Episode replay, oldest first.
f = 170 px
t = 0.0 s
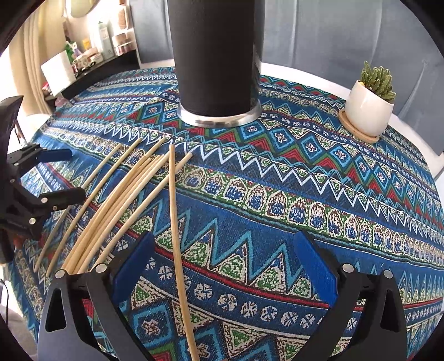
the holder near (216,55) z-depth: 129 mm
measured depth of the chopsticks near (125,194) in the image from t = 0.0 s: 137 mm
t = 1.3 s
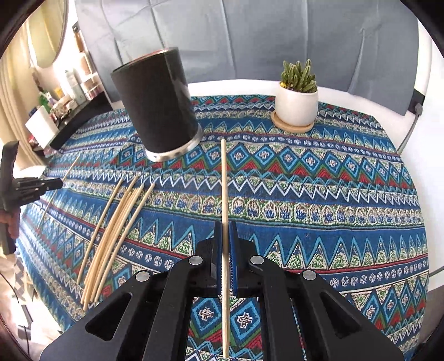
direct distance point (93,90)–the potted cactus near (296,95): 794 mm
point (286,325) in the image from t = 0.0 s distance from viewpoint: 76 mm
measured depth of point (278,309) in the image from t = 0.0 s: 84 mm
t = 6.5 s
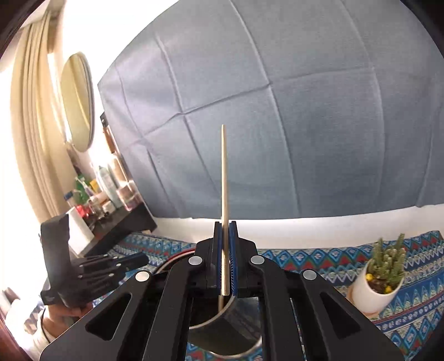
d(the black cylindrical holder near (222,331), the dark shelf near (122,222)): 617 mm
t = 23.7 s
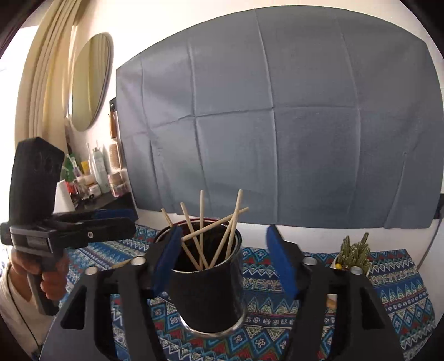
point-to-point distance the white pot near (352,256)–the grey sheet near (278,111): 324 mm
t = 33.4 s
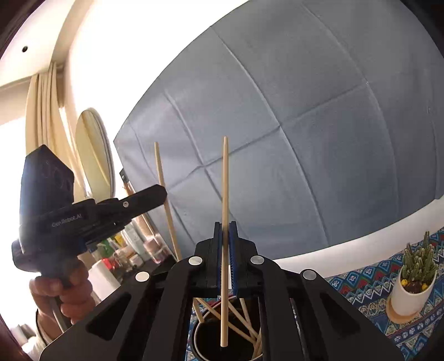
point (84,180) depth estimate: 974 mm
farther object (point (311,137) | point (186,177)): point (186,177)
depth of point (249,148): 350 mm
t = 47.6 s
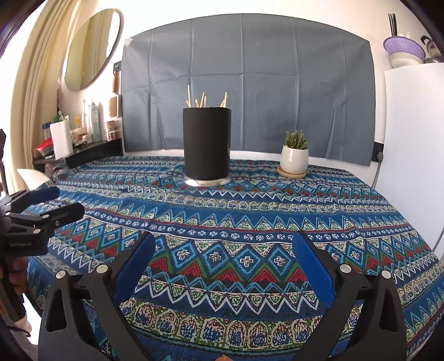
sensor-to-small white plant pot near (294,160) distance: 401 mm
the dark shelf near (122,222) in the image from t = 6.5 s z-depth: 583 mm
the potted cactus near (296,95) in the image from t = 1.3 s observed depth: 216 mm
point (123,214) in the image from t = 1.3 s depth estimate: 213 mm
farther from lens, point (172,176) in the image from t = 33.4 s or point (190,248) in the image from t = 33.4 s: point (190,248) in the image from t = 33.4 s
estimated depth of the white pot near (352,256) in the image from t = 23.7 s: 181 mm
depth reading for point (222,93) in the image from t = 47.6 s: 579 mm
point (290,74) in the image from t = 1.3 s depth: 214 mm
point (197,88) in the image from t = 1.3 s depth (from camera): 486 mm
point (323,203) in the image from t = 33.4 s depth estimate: 310 mm
